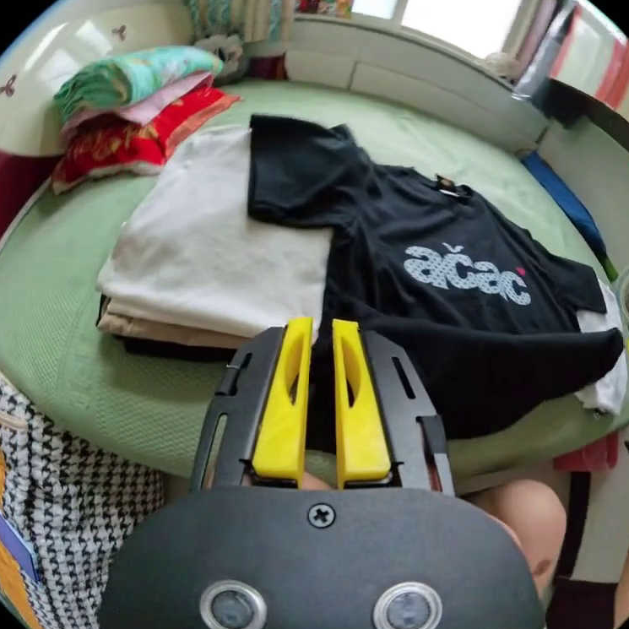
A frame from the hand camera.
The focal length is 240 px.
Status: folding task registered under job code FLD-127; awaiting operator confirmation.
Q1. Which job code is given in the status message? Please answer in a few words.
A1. Job code FLD-127

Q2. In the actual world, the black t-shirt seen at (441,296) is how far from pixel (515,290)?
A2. 19.1 cm

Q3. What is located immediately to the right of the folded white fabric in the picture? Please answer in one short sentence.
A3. It is a black t-shirt with pale lettering on the front.

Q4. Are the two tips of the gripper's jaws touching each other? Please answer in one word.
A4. No

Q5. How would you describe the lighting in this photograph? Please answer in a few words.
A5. Daylight from a bright window

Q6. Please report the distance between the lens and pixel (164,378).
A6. 23.5 cm

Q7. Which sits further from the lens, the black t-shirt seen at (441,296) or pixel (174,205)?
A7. the black t-shirt seen at (441,296)

